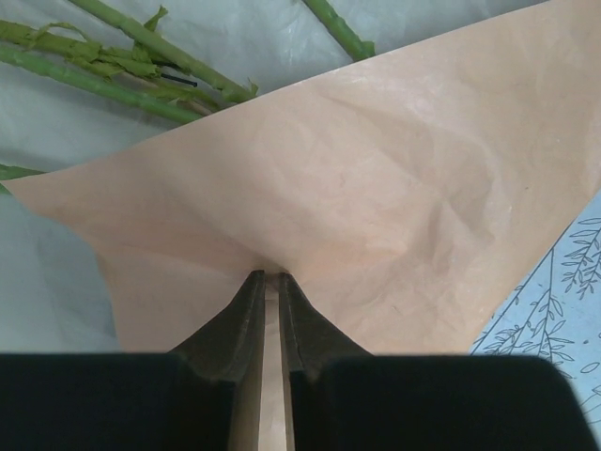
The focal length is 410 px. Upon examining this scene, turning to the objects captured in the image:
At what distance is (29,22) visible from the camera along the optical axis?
12.4 centimetres

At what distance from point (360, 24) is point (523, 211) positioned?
0.274 ft

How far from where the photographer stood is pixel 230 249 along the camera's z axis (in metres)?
0.138

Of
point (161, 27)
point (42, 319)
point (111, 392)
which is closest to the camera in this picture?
point (111, 392)

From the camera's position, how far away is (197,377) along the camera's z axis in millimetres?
39

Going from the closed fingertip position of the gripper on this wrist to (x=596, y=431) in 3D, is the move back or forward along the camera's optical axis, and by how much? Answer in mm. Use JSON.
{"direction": "forward", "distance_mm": 25}

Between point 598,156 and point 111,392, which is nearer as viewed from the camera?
point 111,392

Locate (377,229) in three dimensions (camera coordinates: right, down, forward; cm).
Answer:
(2.6, 0.1, 13.8)

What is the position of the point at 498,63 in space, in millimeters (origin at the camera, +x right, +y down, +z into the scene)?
(62, -51, 130)

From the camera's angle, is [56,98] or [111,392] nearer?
[111,392]

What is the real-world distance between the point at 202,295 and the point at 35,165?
74 millimetres

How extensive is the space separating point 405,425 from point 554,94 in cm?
14.0

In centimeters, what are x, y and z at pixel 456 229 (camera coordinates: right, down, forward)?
(5.3, 0.1, 14.0)

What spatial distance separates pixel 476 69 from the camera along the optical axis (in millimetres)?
131

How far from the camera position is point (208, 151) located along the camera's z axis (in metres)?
0.126

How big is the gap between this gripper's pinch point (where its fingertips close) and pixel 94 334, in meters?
0.073

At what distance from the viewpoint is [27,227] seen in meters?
0.140

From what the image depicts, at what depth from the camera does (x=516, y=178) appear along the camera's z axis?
0.452 ft

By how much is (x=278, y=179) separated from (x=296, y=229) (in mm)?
18

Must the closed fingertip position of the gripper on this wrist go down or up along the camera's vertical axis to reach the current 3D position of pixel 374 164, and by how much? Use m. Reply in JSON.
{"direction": "up", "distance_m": 0.040}

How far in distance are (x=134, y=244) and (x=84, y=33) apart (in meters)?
0.071

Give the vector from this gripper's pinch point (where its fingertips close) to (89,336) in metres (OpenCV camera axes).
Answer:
(-0.072, 0.023, 0.002)

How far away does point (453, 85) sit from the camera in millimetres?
131

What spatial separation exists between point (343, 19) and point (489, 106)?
0.178ft

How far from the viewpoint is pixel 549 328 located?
16.1 cm

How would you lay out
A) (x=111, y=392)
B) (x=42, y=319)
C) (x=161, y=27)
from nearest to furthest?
(x=111, y=392) < (x=161, y=27) < (x=42, y=319)

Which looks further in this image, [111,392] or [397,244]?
[397,244]
